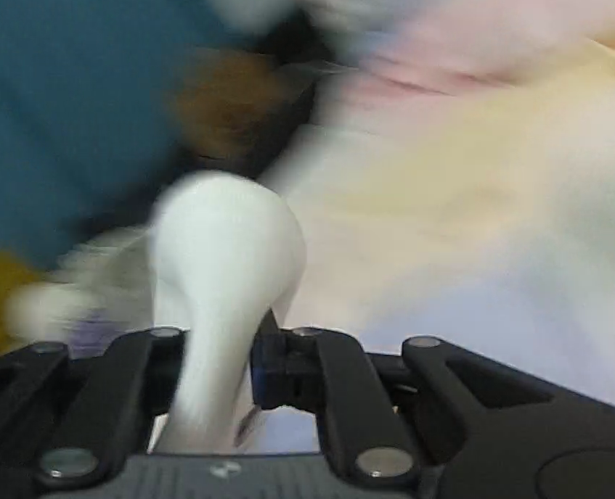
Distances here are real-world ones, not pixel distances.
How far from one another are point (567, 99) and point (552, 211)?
101mm

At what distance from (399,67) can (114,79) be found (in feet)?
3.583

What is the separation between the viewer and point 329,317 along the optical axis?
416 millimetres

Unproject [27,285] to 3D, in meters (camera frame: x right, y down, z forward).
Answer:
(-0.576, 0.087, 1.010)

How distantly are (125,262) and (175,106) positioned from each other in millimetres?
728

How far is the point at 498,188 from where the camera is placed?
376 mm

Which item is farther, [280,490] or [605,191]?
[605,191]

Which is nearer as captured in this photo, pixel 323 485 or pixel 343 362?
pixel 323 485

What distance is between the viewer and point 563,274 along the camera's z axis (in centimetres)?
30.4

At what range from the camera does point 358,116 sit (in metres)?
0.655

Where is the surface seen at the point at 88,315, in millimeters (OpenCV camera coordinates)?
(-411, 134, 960)

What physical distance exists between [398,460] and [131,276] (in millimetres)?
1022

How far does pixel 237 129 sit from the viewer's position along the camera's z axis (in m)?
1.445

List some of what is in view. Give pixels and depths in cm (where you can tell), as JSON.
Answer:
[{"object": "bedsheet", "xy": [583, 93], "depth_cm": 36.2}, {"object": "white garment", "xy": [227, 252]}]

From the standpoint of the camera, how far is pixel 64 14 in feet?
4.451

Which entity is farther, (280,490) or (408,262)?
(408,262)

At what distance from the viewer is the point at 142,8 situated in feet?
4.885

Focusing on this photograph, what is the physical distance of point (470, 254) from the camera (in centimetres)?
36.4
